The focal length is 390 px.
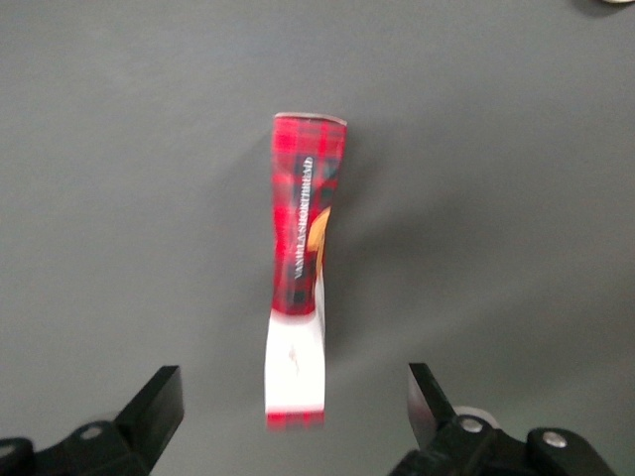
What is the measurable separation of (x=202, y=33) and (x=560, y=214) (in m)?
0.321

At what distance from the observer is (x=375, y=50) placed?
278 millimetres

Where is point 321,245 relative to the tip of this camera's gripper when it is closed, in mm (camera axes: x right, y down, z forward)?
(13, -51, 82)

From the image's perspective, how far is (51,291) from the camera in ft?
1.027

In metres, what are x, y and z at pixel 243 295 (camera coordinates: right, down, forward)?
(-0.065, 0.044, 0.328)

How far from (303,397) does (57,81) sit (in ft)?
0.906

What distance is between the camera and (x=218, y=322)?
0.334 metres

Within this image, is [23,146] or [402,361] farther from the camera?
[402,361]

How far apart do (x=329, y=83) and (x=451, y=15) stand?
100 mm

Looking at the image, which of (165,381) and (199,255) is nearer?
(165,381)

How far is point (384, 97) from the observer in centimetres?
28.9

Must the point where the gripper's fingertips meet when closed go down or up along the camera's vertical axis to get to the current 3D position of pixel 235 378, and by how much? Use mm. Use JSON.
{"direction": "down", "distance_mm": 72}

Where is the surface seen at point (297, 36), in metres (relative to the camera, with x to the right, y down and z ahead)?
(-0.016, -0.147, 0.271)

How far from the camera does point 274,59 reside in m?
0.275

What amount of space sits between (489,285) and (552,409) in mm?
166

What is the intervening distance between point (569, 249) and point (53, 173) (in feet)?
1.412

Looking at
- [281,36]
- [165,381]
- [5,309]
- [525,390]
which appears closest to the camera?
[165,381]

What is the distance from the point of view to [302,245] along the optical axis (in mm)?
226

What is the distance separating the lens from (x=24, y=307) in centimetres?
31.5

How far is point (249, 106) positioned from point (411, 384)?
22.6cm

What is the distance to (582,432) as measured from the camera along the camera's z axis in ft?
1.339

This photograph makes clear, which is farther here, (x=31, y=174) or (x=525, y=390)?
(x=525, y=390)

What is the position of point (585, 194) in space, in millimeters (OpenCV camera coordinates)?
(228, -42, 328)

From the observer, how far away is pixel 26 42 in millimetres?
259

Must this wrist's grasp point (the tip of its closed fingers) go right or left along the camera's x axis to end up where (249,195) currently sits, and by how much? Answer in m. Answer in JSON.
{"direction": "left", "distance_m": 0.044}

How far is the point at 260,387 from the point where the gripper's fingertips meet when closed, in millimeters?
215

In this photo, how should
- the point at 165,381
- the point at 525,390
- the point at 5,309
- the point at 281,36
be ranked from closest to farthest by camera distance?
the point at 165,381 < the point at 281,36 < the point at 5,309 < the point at 525,390
